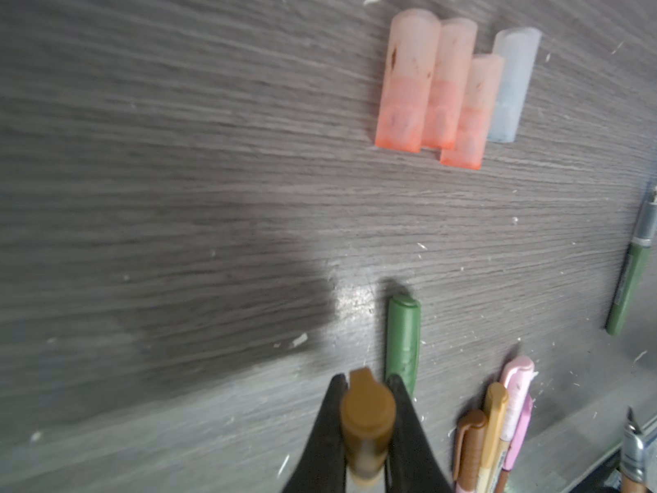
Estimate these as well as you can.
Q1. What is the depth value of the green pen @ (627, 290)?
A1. approximately 19.8 centimetres

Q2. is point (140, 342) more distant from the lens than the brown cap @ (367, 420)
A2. yes

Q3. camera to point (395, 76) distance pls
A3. approximately 8.0 centimetres

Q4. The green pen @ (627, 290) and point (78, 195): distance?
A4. approximately 33.3 centimetres

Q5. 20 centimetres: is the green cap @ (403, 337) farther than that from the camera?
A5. no

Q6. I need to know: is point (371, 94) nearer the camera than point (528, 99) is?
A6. yes

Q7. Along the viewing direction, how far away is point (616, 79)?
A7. approximately 13.0 centimetres

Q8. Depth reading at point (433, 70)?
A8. approximately 8.1 centimetres

